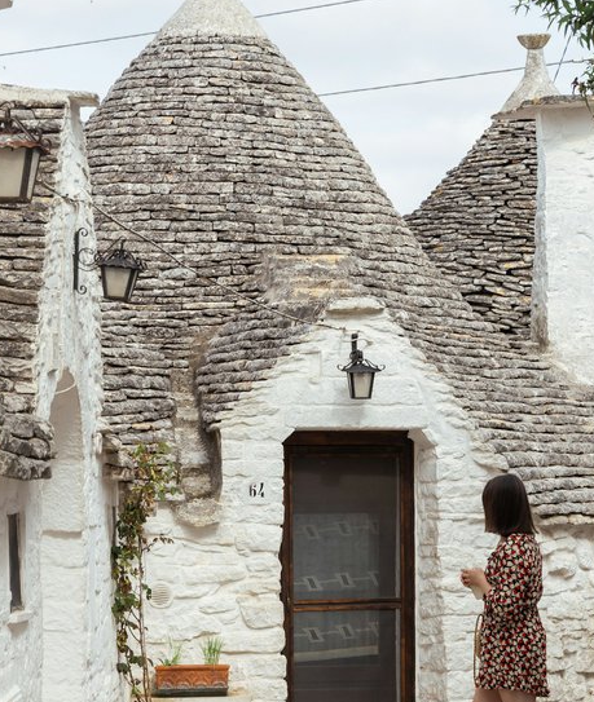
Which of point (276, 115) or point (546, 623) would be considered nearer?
point (546, 623)

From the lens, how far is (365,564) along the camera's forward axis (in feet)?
41.5

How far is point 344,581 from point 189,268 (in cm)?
290

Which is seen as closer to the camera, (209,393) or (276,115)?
(209,393)

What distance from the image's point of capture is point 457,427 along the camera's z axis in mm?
12377

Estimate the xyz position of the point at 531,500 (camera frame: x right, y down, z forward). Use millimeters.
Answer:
(1728, 1106, 12276)

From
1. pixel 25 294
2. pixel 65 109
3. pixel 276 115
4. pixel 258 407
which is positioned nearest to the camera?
pixel 25 294

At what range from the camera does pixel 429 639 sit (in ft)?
40.5

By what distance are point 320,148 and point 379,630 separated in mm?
4461

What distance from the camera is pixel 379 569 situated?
12662 mm

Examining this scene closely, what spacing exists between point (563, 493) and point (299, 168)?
381cm

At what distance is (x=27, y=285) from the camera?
25.2 feet

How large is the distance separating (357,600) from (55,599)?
13.3 ft

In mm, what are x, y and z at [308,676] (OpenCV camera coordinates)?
(89, 2485, 12625)

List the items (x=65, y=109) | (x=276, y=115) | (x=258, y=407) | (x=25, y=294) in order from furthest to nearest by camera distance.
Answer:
(x=276, y=115) → (x=258, y=407) → (x=65, y=109) → (x=25, y=294)

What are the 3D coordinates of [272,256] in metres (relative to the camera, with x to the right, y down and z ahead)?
(-0.20, -0.76, 13.51)

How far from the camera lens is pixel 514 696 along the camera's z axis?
8.49 m

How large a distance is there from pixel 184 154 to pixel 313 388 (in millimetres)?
3080

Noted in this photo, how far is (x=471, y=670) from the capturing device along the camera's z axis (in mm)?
12216

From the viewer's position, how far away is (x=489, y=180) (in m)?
18.4

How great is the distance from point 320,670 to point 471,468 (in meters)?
1.94

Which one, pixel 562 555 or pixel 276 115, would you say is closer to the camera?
pixel 562 555

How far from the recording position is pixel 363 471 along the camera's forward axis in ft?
41.5
